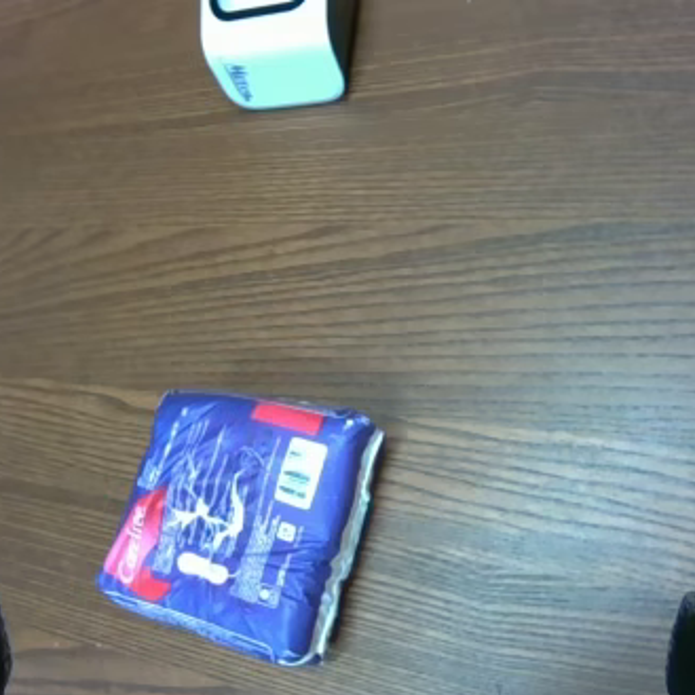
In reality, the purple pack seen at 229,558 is 0.122 m wide.
